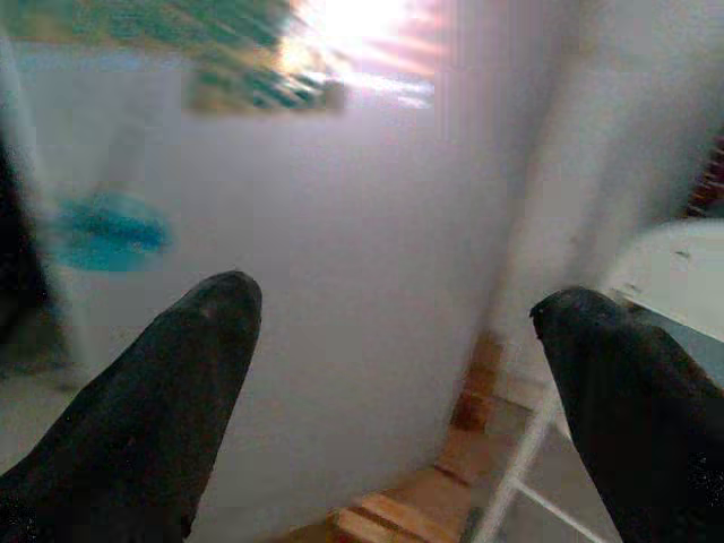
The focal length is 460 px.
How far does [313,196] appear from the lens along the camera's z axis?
359 millimetres

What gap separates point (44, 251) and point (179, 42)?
0.493 feet

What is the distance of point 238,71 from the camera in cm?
27.9

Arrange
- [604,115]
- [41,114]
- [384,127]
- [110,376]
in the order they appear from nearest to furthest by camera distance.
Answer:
1. [110,376]
2. [41,114]
3. [384,127]
4. [604,115]

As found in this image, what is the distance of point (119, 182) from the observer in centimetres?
27.9

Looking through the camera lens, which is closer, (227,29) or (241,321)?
(241,321)

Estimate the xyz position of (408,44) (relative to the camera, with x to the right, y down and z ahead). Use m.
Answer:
(0.035, -0.161, 0.328)

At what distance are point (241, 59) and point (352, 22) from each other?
7.9 cm

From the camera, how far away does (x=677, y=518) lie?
63 millimetres

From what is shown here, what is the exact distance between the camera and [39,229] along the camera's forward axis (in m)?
0.271

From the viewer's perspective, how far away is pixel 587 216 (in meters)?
0.913

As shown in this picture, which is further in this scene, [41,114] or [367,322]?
[367,322]

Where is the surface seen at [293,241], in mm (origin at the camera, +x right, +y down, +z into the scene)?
(-54, -22, 372)

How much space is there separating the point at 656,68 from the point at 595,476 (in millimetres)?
987

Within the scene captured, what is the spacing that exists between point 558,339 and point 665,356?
0.023m

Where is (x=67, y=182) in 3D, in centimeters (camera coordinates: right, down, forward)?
(-17.1, -5.0, 26.5)

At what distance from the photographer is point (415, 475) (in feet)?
2.543

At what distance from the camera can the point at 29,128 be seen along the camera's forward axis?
244 millimetres

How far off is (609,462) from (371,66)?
305 millimetres

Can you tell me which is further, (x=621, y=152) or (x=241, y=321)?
(x=621, y=152)

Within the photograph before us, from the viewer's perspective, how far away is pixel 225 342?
83 mm

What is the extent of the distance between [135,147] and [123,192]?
30mm

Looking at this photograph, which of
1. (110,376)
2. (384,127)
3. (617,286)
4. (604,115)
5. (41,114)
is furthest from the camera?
(604,115)
